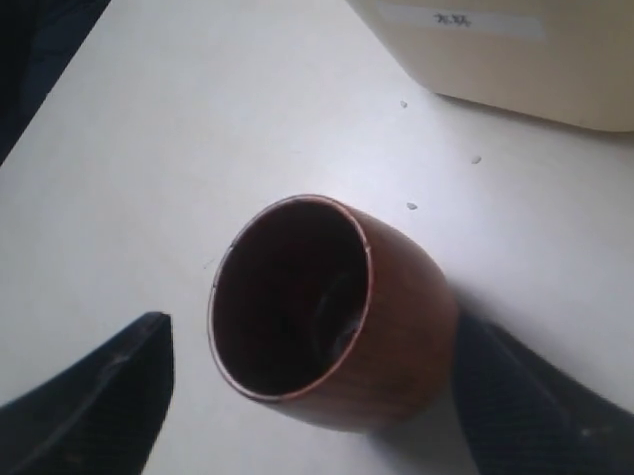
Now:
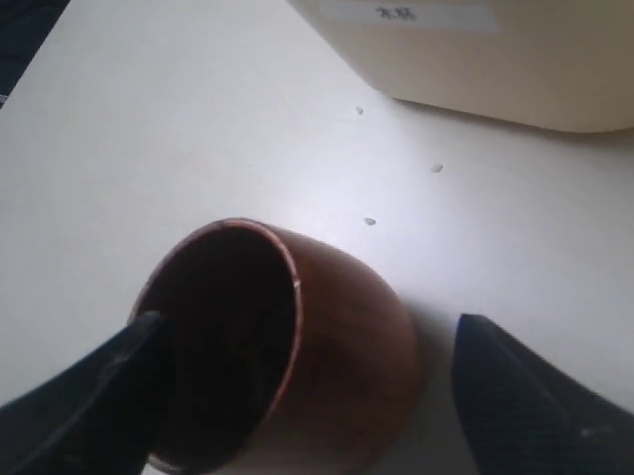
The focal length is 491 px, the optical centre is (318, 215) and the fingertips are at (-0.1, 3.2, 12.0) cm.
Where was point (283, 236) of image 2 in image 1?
[352, 211]
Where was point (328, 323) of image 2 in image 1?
[394, 284]
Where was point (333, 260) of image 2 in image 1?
[393, 234]
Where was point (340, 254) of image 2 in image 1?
[396, 231]
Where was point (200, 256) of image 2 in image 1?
[275, 227]
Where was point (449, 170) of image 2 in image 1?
[487, 161]
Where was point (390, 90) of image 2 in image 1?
[435, 87]
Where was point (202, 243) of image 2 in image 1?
[280, 215]
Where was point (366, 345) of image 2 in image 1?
[421, 307]
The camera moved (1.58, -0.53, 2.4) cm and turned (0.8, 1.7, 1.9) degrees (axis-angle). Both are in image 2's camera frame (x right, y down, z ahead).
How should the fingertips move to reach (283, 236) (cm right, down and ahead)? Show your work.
Same point in image 1: (352, 211)
Lens distortion: small
Without the rotation = (352, 211) rotated by (-0.8, -1.7, -1.9) degrees = (337, 217)
Shift in x = 337 - 283 = 54 px
Pixels from centre = 337 - 318 = 19 px
Depth = (focal length × move right - pixels from centre × move ahead) / shift = (491 × 1.58 - 19 × 2.4) / 54 = (775.78 - 45.6) / 54 = 730.18 / 54 = 13.5 cm
Right of the camera = (x - centre x) × depth / focal length = (283 - 318) × 13.5 / 491 = -1.0 cm
Down from the camera = (y - centre y) × depth / focal length = (236 - 215) × 13.5 / 491 = 0.6 cm
Offset = (right, down, depth) - fingertips = (-1.0, 0.6, 13.5) - (-0.1, 3.2, 12.0) = (-0.9, -2.6, 1.5) cm
Between the fingers? no
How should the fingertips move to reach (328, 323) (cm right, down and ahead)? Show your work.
Same point in image 1: (394, 284)
Lens distortion: small
Without the rotation = (394, 284) rotated by (-0.8, -1.7, -1.9) degrees = (382, 288)
Shift in x = 382 - 328 = 54 px
Pixels from centre = 382 - 318 = 64 px
Depth = (focal length × move right - pixels from centre × move ahead) / shift = (491 × 1.58 - 64 × 2.4) / 54 = (775.78 - 153.6) / 54 = 622.18 / 54 = 11.5 cm
Right of the camera = (x - centre x) × depth / focal length = (328 - 318) × 11.5 / 491 = 0.2 cm
Down from the camera = (y - centre y) × depth / focal length = (323 - 215) × 11.5 / 491 = 2.5 cm
Offset = (right, down, depth) - fingertips = (0.2, 2.5, 11.5) - (-0.1, 3.2, 12.0) = (0.3, -0.7, -0.5) cm
Between the fingers? yes
